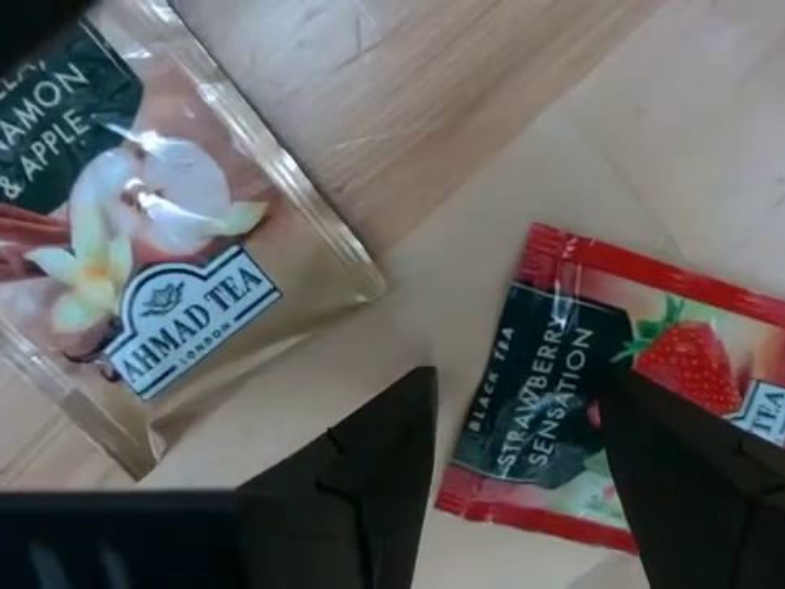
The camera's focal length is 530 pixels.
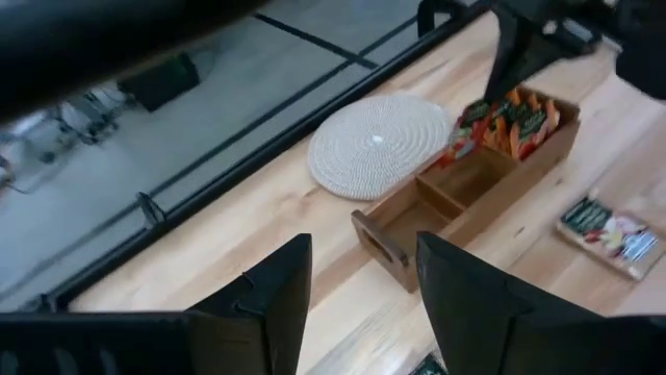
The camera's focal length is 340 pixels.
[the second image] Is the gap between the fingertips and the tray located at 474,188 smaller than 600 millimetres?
Yes.
